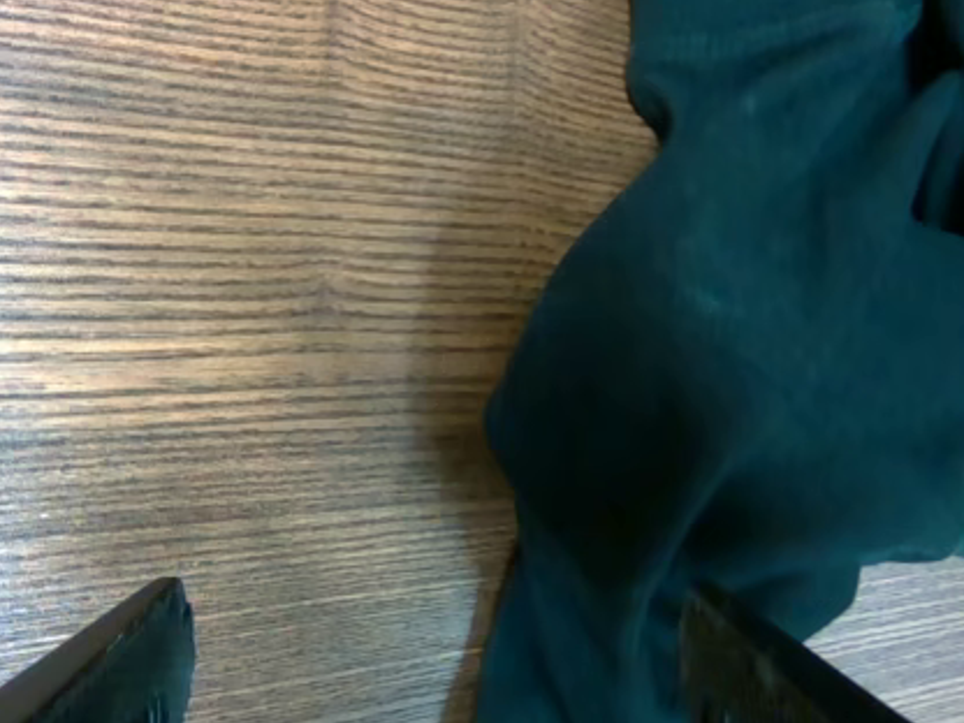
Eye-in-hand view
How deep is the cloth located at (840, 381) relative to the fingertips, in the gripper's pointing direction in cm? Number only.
7.6
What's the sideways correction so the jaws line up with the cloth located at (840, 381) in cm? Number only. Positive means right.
9.0
